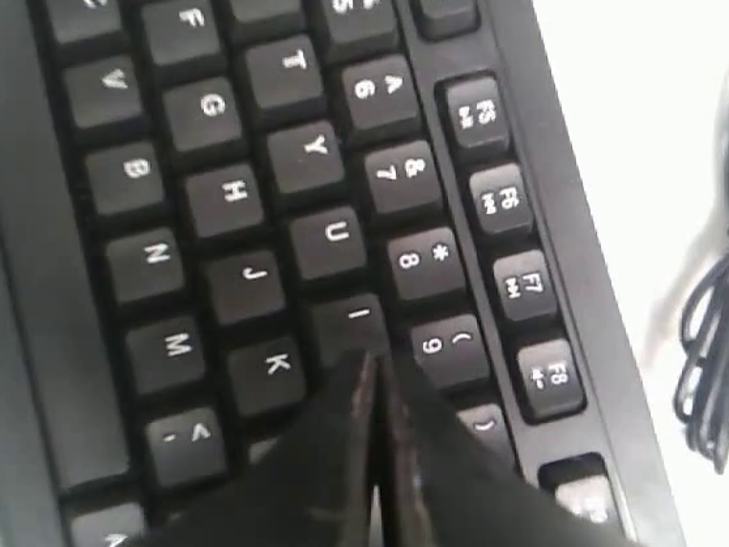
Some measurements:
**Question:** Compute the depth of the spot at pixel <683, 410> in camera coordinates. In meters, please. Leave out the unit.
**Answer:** 0.151

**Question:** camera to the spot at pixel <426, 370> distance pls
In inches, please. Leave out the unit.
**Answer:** 5.3

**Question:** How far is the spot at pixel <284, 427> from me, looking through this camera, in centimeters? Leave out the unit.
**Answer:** 13.4

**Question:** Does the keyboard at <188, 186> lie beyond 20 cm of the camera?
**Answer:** no

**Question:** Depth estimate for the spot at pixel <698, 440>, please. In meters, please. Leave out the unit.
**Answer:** 0.148

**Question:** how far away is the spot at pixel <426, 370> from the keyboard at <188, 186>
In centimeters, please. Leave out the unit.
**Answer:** 6.3

